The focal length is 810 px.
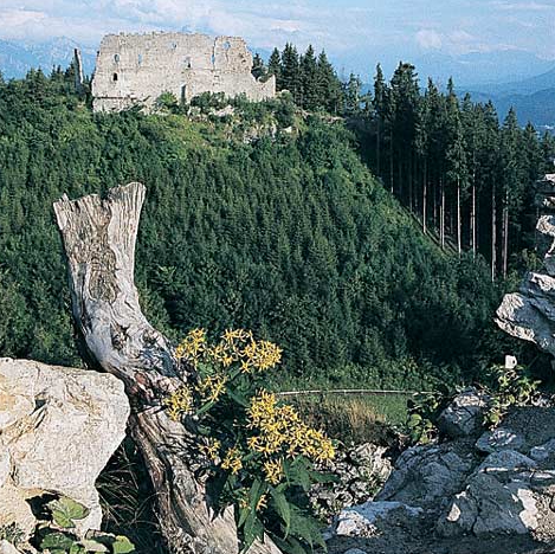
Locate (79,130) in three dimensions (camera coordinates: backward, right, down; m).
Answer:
(-32.29, -7.89, -5.85)

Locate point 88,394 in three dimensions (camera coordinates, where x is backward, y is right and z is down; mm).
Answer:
(-6196, -1412, 872)

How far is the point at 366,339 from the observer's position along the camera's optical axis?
68.0 ft

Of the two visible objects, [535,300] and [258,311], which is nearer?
[535,300]

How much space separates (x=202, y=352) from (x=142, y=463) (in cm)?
97

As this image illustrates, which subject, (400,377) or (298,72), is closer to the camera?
(400,377)

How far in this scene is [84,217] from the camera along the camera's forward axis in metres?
7.55

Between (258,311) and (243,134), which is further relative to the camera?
(243,134)

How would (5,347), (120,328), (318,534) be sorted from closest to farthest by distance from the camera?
(318,534) → (120,328) → (5,347)

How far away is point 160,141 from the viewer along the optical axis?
31.9m

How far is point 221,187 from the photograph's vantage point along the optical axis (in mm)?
29329

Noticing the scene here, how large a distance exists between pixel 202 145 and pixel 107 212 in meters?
26.1

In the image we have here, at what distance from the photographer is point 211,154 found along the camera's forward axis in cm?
3216

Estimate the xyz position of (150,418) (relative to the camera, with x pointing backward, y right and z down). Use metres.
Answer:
(-6.42, -0.98, 1.09)

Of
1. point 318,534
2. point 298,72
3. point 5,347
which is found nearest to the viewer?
point 318,534

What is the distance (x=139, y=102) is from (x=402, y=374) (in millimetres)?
20419

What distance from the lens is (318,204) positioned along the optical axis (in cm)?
2937

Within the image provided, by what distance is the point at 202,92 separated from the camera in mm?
35640

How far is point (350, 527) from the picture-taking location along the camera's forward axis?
753cm

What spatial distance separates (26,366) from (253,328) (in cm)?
1598

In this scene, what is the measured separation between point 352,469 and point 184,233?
16672 millimetres

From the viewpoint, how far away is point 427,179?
34.8 metres

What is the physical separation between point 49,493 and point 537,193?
680 cm
